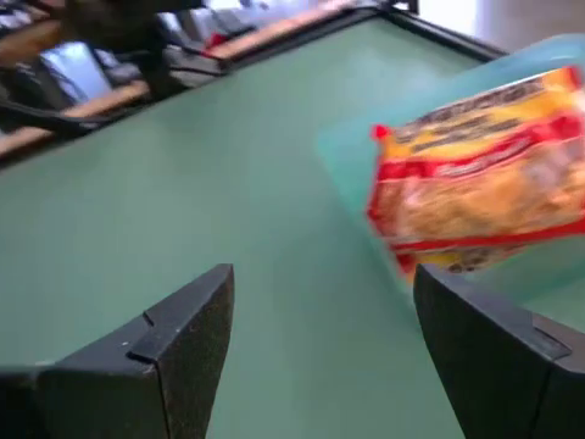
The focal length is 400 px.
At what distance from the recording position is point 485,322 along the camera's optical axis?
75mm

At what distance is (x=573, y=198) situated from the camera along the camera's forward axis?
20.5 cm

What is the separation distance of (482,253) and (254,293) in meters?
0.18

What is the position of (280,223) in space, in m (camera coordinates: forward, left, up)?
(0.381, 0.011, -0.004)

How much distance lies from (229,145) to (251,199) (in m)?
0.12

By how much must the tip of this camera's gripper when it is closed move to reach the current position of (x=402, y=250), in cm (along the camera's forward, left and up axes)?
(13.7, -5.6, 0.0)

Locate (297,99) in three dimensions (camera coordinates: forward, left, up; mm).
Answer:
(547, -8, 164)

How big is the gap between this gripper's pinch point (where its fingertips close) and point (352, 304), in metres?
0.20

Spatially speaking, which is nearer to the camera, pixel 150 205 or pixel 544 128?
pixel 544 128

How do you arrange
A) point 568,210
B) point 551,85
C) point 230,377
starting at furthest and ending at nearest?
point 230,377 > point 551,85 > point 568,210

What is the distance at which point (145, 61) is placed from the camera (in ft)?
1.93

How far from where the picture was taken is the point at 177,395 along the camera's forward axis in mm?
66

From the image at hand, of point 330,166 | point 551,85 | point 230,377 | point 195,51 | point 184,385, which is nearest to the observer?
point 184,385

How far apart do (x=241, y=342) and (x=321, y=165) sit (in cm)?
20.8

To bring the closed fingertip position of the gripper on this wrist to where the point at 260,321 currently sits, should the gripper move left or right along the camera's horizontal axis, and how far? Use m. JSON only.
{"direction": "left", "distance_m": 0.037}

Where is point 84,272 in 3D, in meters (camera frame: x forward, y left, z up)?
(0.411, 0.213, -0.054)

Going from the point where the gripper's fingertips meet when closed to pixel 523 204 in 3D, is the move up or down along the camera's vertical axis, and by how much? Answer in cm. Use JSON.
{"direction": "up", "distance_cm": 2.7}

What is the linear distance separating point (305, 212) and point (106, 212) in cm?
25.3

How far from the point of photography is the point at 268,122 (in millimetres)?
522

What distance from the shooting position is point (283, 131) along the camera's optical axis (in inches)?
19.60

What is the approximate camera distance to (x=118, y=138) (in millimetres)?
611

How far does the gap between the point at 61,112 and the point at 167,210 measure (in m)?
0.34

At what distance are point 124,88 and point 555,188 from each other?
0.65m

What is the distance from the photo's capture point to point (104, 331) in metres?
0.35

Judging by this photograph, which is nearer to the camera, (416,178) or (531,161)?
(531,161)

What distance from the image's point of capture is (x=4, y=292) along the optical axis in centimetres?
42.5
